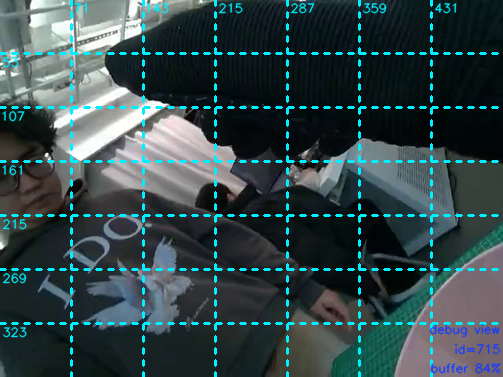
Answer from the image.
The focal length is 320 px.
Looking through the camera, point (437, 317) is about 0.2 metres away.
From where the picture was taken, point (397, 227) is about 1.9 metres away.
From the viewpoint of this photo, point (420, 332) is 0.2 metres away.
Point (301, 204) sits 1.4 metres from the camera.
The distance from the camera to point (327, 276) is 1.2 metres.
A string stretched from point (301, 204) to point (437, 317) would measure 1.2 metres.
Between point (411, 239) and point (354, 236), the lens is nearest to point (354, 236).
